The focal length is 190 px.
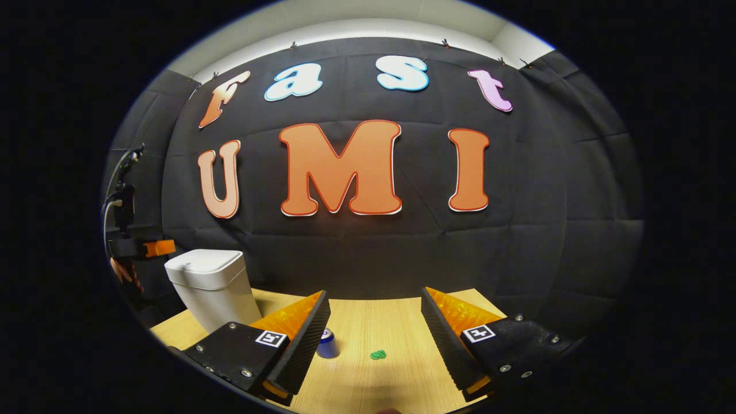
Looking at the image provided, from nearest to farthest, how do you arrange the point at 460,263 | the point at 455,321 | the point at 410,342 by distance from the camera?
the point at 455,321
the point at 410,342
the point at 460,263

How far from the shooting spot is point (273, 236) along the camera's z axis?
567 mm

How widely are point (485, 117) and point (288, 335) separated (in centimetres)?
81.5

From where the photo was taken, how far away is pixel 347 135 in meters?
0.514

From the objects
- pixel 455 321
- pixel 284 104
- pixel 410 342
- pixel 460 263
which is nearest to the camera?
pixel 455 321

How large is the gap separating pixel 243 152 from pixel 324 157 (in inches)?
12.05

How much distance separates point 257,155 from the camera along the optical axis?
50.5cm

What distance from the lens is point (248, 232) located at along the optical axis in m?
0.558

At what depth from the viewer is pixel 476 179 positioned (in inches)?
21.45

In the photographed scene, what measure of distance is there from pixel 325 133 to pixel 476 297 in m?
0.889

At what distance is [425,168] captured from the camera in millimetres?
540

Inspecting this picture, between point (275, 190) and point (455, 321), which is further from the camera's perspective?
point (275, 190)

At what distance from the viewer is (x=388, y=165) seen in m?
0.532

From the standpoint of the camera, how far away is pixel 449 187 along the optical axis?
55.2 cm

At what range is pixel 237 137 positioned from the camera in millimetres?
483

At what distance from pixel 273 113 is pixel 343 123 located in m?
0.256

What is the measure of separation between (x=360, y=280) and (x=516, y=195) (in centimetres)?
71.5

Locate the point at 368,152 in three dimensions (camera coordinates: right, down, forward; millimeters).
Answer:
(-2, -203, 522)

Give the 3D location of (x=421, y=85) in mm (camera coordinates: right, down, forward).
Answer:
(189, -522, 498)

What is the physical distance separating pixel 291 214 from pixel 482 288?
84.0 cm

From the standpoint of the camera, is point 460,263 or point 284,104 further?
point 460,263

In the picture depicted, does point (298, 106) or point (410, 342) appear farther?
point (298, 106)

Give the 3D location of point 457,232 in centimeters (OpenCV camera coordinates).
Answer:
(30.6, 8.0, 58.4)
